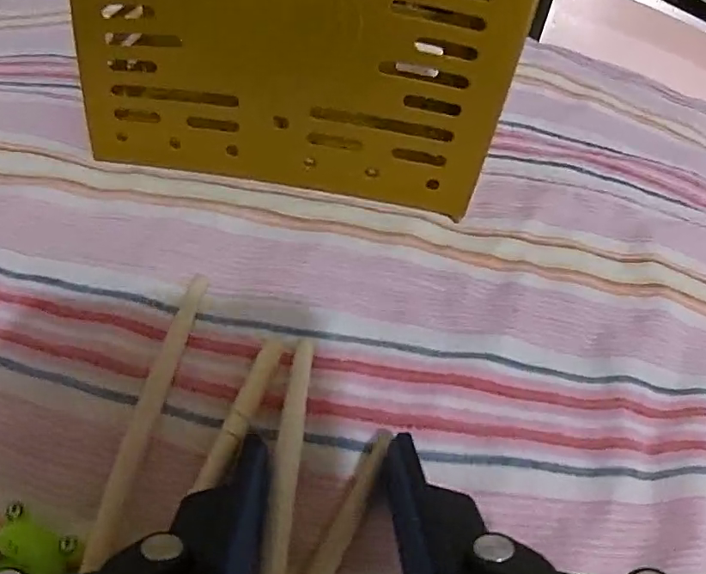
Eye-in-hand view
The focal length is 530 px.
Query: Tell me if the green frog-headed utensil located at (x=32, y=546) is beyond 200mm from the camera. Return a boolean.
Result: False
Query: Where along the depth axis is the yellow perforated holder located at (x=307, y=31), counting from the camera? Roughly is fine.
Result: About 152mm.
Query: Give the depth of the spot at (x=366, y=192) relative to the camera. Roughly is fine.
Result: About 196mm.
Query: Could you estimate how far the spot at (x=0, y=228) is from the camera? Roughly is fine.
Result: About 157mm.
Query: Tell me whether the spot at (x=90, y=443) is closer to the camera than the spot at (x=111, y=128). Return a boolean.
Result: True
